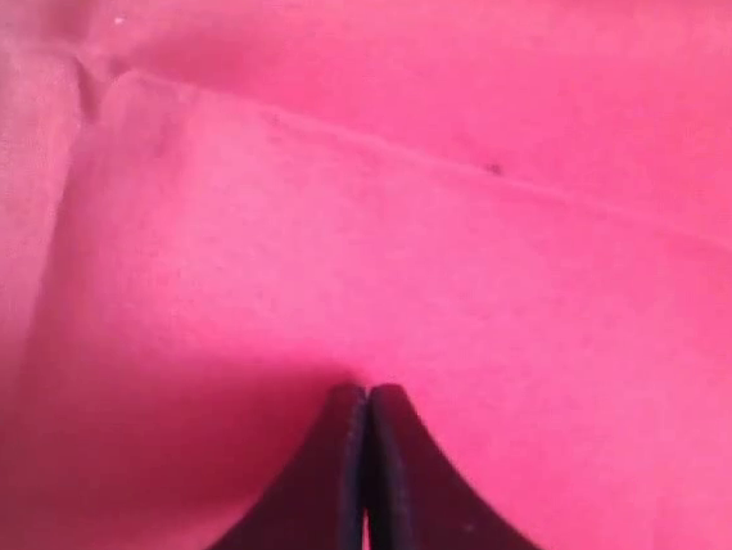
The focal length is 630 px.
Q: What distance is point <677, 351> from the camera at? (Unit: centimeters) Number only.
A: 13.3
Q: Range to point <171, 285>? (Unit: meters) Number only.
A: 0.111
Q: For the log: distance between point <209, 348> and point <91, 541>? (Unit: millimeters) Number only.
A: 37
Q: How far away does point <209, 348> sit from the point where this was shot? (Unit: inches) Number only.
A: 4.4
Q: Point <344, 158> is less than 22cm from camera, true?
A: Yes.
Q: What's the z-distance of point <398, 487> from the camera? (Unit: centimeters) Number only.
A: 8.2
